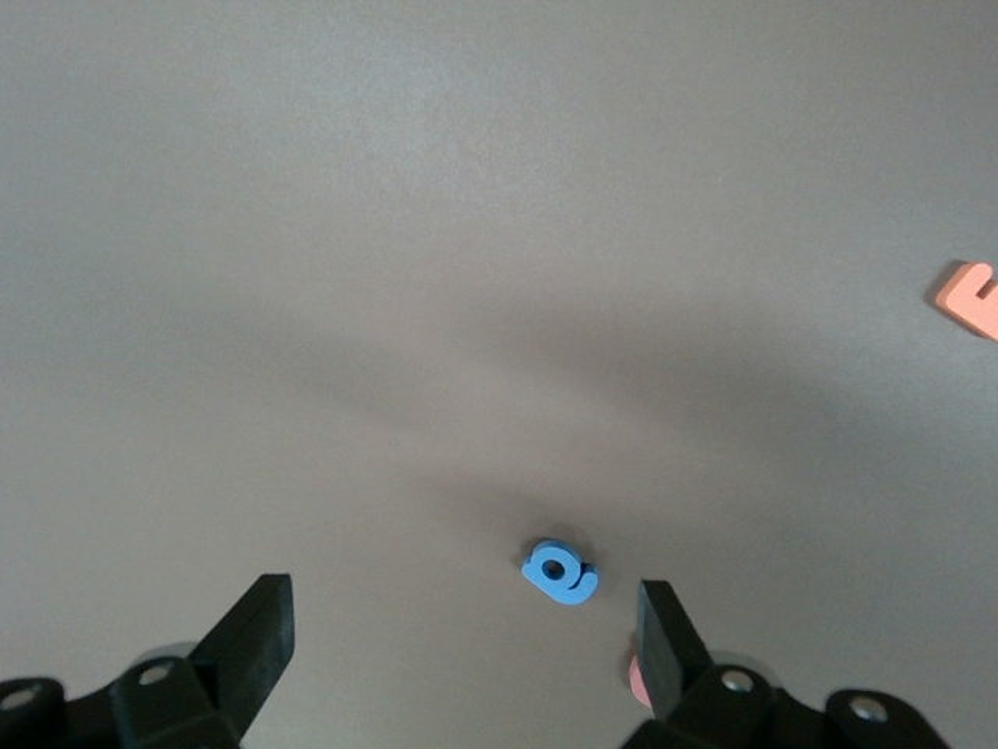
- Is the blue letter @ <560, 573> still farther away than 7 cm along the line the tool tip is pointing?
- Yes
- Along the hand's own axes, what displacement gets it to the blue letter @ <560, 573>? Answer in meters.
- 0.037 m right, then 0.040 m down, then 0.121 m forward
